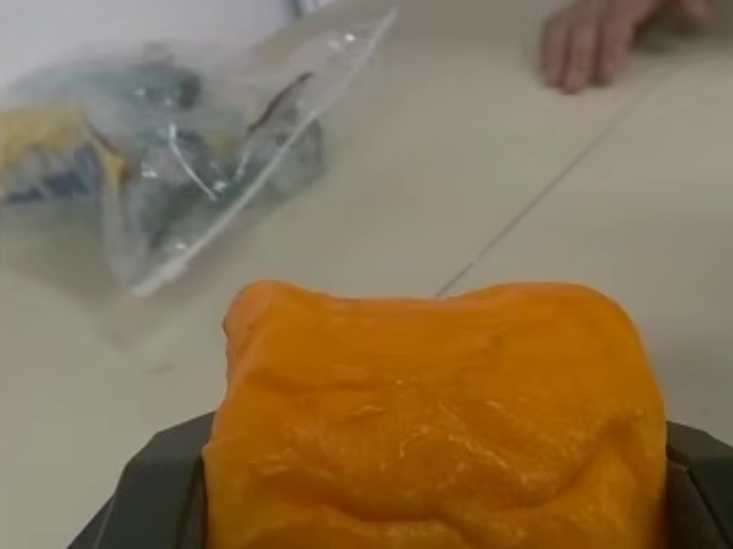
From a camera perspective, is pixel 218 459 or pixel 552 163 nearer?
pixel 218 459

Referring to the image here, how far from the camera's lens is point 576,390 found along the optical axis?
7.6cm

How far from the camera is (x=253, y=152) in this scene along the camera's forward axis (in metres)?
0.489

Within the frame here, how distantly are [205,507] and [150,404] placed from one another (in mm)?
313

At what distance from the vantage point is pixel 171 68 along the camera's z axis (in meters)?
0.561

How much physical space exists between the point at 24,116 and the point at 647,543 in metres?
0.531

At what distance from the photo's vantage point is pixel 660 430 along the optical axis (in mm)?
78

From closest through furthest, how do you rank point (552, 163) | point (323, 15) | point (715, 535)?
point (715, 535) → point (552, 163) → point (323, 15)

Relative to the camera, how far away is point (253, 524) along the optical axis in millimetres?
69

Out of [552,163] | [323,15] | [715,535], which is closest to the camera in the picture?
[715,535]

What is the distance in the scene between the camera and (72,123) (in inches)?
19.60

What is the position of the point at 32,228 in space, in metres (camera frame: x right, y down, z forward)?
(-0.225, -0.031, 0.559)

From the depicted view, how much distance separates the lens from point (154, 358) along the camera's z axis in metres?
0.403

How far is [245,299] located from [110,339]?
1.170ft

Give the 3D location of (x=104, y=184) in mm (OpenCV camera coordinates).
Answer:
(-145, -50, 465)

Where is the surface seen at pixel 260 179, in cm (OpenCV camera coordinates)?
(-6.1, -5.3, 48.4)

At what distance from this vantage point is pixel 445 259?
0.424 metres

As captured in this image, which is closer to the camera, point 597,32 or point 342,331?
point 342,331

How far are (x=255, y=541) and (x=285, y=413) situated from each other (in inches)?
0.46

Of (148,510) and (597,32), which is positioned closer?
(148,510)

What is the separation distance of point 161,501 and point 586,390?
40 millimetres

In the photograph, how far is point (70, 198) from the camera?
0.496 m
